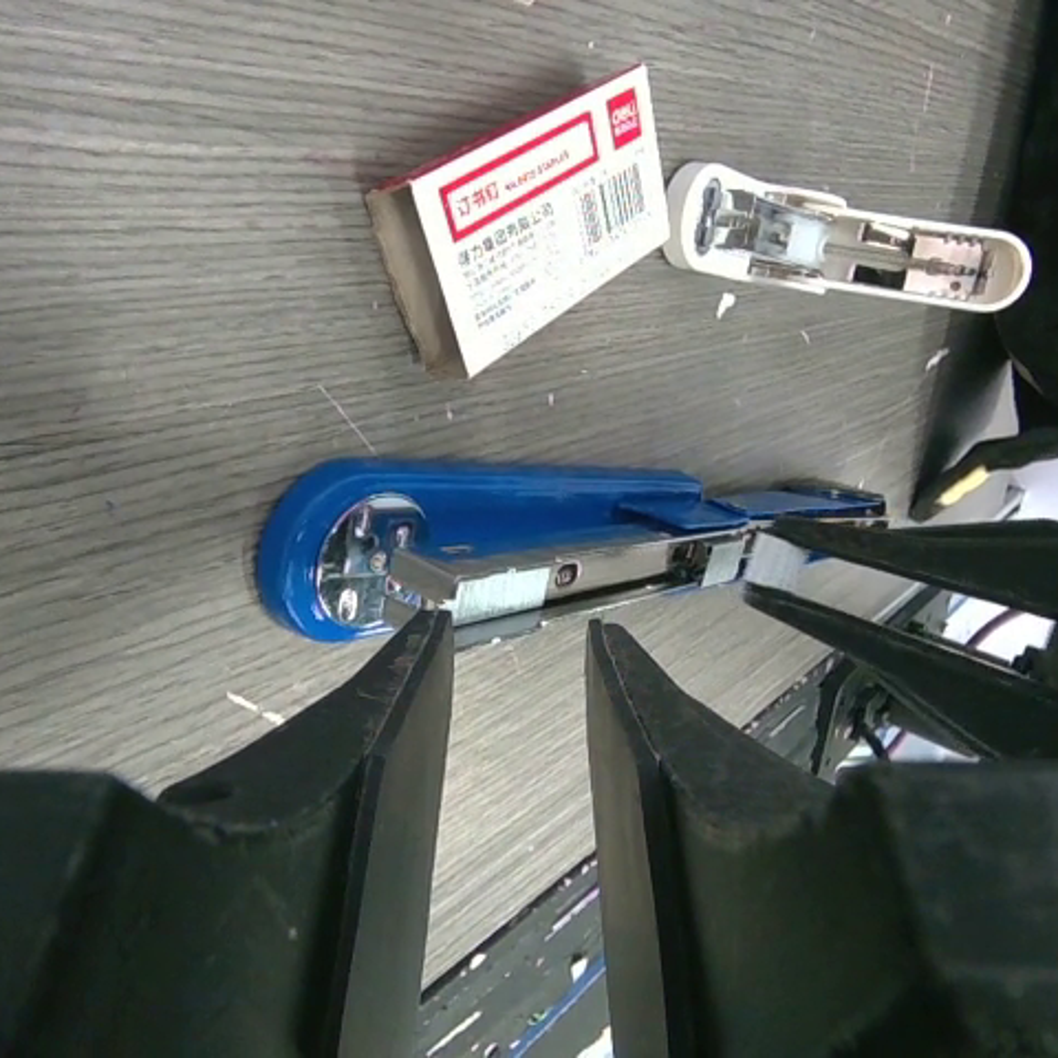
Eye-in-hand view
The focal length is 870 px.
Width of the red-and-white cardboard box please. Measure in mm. ~38 mm
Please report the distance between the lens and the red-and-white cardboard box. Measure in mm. ~160 mm
